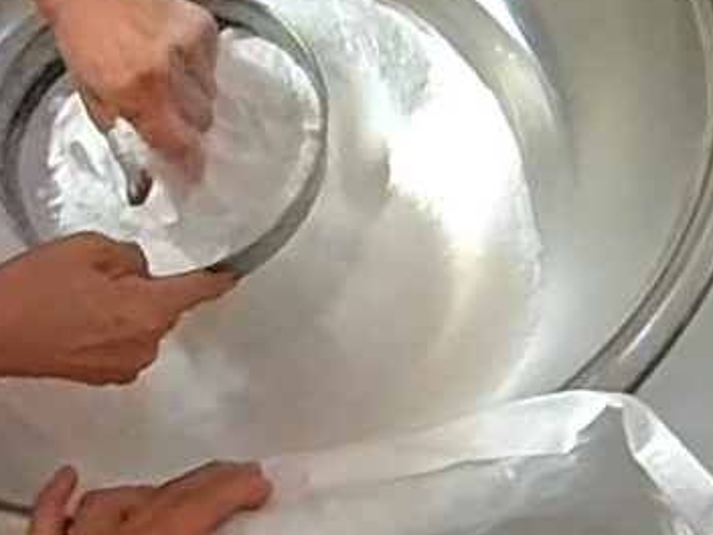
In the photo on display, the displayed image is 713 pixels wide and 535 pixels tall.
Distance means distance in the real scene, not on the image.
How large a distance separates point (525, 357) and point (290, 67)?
0.26m

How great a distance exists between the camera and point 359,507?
0.55 metres

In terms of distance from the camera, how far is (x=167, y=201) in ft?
2.23

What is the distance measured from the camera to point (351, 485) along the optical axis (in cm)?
55.8

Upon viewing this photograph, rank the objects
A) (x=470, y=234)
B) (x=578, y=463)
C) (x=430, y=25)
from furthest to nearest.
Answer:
(x=430, y=25)
(x=470, y=234)
(x=578, y=463)

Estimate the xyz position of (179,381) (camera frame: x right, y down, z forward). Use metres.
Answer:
(-0.115, 0.074, 0.764)

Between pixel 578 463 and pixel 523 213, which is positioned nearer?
pixel 578 463

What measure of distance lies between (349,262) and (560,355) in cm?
16.0

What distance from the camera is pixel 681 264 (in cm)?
62.5

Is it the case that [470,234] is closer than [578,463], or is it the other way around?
[578,463]

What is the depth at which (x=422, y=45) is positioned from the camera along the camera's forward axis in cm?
91.3

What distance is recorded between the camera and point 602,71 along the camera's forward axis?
2.562 ft

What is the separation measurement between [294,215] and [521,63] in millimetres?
340

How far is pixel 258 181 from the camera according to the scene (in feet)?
2.29

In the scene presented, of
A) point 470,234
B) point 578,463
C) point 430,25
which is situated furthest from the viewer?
point 430,25

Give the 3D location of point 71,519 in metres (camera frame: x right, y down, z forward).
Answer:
(-0.133, 0.119, 0.559)

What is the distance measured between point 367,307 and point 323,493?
0.675ft

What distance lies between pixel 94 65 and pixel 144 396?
0.24 meters

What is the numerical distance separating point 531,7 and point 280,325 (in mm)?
308

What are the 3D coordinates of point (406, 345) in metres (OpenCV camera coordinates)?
(0.033, 0.050, 0.743)

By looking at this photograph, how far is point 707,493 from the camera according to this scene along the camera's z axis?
55.6 cm

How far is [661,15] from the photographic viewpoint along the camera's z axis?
2.352ft
